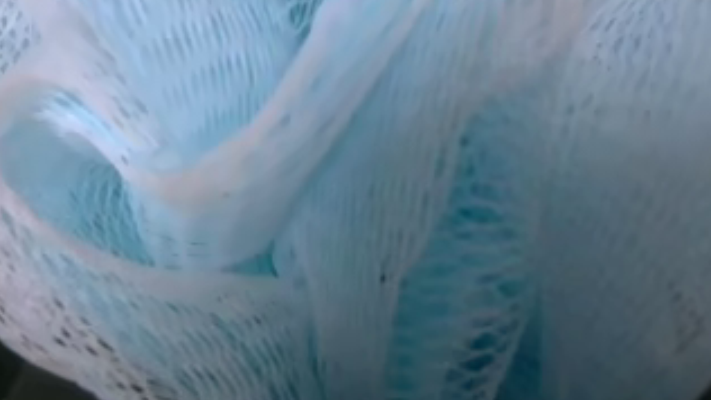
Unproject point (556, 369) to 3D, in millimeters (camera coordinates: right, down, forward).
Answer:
(19, 16, 75)

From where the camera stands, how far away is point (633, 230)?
73 millimetres

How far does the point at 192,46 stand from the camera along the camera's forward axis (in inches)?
2.96

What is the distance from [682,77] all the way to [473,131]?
0.070ft

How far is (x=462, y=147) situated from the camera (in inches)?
2.87

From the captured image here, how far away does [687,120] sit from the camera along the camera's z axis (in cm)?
7.4

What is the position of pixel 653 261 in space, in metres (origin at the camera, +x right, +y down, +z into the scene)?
(0.028, 0.006, 0.074)

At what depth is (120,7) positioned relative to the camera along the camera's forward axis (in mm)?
75

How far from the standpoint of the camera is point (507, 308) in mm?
73

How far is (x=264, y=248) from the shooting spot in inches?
2.85

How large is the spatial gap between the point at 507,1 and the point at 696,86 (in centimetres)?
2.0

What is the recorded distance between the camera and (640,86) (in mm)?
74

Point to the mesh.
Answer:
(336,135)

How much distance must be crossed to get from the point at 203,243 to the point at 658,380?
0.046 meters
